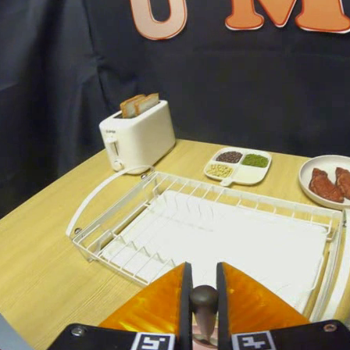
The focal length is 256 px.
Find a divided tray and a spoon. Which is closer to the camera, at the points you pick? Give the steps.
Divided tray: at (239, 167), depth ≈ 59.5 cm
Spoon: at (203, 306), depth ≈ 10.0 cm
Comparison: 10.0 < 59.5
Closer: spoon
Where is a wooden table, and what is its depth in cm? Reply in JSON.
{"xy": [30, 269], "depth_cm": 34.4}
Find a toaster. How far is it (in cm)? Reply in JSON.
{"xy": [137, 137], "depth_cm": 57.4}
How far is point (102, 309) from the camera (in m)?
0.284
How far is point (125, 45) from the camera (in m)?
0.846
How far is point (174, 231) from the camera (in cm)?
42.5
